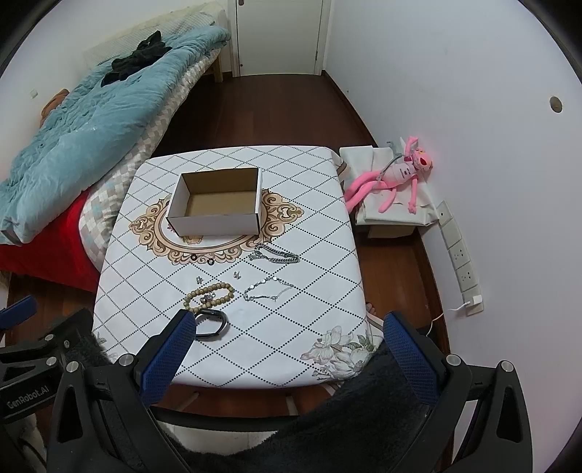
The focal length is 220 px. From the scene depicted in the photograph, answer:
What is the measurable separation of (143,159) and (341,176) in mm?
651

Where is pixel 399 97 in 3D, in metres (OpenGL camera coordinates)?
(0.535, 0.724, -0.806)

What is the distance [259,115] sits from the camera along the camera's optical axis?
1383 mm

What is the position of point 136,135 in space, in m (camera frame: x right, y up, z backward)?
(-0.495, 0.364, -0.535)

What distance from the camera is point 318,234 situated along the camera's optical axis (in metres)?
0.448

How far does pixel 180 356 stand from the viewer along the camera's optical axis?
0.088 m

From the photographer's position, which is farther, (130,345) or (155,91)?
(155,91)

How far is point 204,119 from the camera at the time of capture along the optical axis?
1355 mm

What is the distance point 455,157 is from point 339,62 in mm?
1465

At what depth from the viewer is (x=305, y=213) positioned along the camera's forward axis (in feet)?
1.539

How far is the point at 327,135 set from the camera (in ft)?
4.286

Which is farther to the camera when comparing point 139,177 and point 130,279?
point 139,177

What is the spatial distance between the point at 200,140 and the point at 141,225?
1038mm

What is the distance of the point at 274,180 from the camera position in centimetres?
51.0

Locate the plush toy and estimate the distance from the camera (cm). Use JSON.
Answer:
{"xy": [403, 171], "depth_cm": 77.9}

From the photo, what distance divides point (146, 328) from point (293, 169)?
1.580 feet

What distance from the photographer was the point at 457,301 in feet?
2.117

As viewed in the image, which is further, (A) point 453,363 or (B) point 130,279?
(B) point 130,279
